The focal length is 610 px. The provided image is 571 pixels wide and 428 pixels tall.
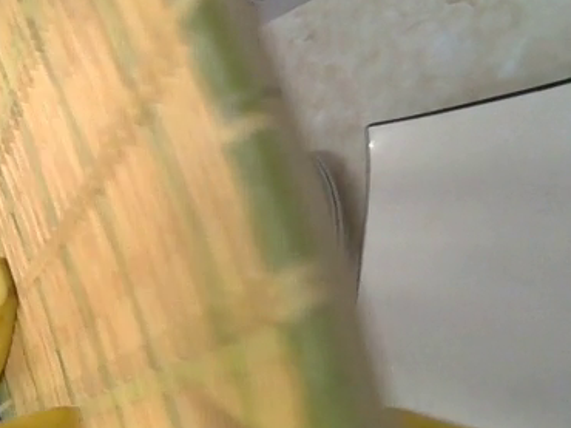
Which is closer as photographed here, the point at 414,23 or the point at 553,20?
the point at 553,20

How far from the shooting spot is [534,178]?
0.367 meters

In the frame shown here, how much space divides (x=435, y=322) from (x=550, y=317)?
0.279 feet

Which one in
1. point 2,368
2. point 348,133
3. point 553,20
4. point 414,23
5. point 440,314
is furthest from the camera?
point 348,133

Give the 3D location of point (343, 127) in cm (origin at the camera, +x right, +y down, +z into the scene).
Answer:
(5.0, -7.7, 54.9)

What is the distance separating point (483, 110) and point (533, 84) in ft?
0.122

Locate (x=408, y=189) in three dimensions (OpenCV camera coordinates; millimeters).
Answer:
(89, -18, 460)

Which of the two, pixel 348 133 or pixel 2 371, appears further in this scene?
pixel 348 133

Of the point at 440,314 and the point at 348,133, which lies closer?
the point at 440,314

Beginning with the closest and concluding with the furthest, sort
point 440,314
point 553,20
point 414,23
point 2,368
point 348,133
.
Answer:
point 2,368, point 553,20, point 440,314, point 414,23, point 348,133

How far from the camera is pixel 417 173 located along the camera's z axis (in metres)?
0.454

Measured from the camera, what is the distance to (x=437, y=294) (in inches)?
16.45

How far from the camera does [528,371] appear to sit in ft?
1.146

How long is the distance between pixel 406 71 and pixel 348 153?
87 millimetres

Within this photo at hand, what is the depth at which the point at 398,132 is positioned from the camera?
482mm

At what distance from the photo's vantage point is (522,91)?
0.379m

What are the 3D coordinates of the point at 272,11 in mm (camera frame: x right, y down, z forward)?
(-16, -229, 688)

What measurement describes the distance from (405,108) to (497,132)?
0.317ft

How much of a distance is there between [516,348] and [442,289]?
0.067m

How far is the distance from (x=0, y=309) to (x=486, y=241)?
0.970 ft

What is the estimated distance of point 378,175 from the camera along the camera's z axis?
49.3 centimetres

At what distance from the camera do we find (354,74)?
1.802 ft

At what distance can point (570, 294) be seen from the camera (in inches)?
13.23
